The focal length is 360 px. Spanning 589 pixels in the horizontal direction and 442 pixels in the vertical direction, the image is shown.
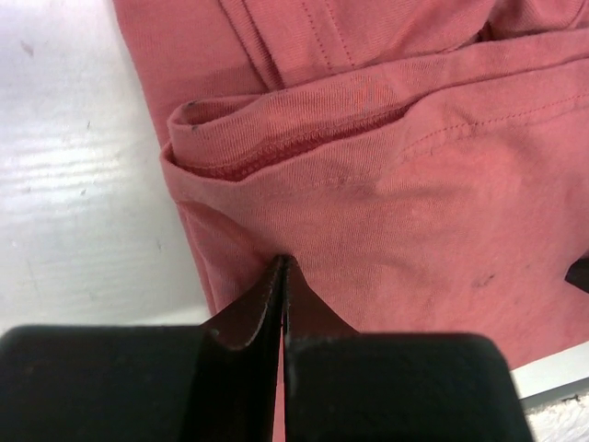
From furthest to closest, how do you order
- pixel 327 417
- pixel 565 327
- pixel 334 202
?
1. pixel 565 327
2. pixel 334 202
3. pixel 327 417

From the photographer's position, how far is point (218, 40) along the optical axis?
10.9 cm

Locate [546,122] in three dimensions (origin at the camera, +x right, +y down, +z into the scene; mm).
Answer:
(106, -44, 153)

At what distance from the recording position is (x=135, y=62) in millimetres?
105

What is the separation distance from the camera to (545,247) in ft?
0.626

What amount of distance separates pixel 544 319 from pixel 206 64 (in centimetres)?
23.2

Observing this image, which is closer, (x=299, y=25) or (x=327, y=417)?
(x=327, y=417)

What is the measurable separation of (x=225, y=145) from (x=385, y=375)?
0.097 meters

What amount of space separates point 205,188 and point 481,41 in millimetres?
120

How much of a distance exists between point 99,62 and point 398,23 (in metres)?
0.095

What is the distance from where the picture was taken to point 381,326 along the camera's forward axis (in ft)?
0.579

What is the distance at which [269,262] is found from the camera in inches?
5.51

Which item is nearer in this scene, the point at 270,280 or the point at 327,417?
the point at 327,417

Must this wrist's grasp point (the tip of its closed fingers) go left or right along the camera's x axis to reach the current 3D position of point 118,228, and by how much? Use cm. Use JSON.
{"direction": "left", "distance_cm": 5.7}

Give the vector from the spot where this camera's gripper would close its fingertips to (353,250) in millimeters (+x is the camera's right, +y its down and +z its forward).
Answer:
(30, -14, 2)

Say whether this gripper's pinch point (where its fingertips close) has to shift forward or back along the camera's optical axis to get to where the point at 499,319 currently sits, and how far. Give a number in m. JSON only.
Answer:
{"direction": "forward", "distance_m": 0.055}

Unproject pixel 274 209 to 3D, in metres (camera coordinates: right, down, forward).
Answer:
(-0.009, -0.005, 0.130)

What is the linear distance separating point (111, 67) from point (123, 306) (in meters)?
0.088

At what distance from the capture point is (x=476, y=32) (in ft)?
0.433

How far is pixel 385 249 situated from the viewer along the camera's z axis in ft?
0.508

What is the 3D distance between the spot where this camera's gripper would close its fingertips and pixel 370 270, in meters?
0.040

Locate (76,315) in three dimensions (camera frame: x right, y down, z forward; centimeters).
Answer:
(-8.7, 3.5, 13.8)

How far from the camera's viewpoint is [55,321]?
0.447 feet

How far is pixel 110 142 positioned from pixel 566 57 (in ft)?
0.586

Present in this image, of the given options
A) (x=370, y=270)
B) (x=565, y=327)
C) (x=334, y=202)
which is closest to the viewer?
(x=334, y=202)

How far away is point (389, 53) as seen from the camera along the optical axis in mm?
125

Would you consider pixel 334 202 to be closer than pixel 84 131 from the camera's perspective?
No
